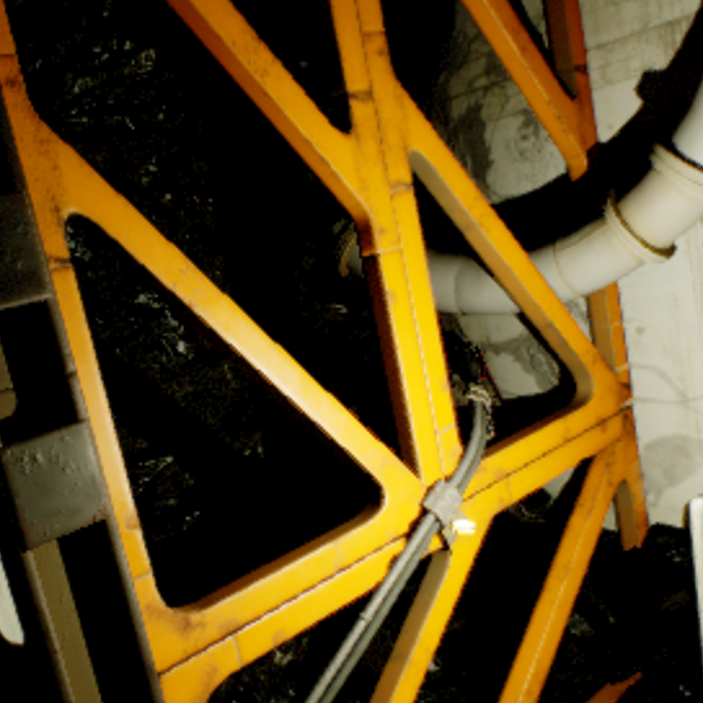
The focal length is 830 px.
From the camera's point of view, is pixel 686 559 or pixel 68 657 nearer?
pixel 68 657

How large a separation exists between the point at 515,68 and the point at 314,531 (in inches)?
150

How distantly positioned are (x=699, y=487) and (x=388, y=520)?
305 centimetres

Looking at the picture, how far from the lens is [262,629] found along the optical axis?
4.35 meters

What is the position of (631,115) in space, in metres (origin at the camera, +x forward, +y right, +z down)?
(6.56, 1.96, -1.68)

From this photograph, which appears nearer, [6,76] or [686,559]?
[6,76]

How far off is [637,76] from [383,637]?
4670 mm

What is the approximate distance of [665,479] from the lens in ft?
23.2

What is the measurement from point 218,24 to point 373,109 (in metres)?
1.14

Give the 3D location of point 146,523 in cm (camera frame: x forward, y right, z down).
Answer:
(589, -154, 129)

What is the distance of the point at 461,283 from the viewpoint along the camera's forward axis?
6720mm

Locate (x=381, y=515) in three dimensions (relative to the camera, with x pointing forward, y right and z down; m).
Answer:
(5.02, 0.15, 1.01)

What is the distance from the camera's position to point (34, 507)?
3412 millimetres

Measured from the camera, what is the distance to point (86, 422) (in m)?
3.62

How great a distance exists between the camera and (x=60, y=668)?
11.4 feet

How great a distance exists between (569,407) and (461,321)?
1.72m

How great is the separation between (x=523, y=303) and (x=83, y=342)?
3.55 meters

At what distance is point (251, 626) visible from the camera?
4302 millimetres

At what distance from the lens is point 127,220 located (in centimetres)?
386

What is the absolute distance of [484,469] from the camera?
18.8 ft
